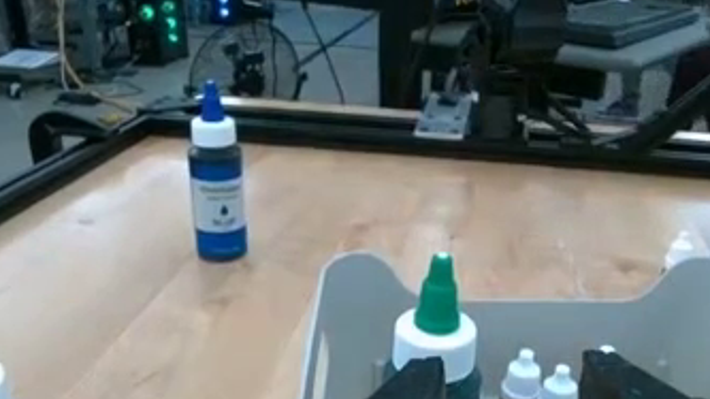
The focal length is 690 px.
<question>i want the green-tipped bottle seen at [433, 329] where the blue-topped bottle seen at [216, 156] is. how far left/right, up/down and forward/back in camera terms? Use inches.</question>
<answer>5.5 in left / 3.4 in up / 7.4 in forward.</answer>
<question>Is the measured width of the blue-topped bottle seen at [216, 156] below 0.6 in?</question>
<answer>No.</answer>
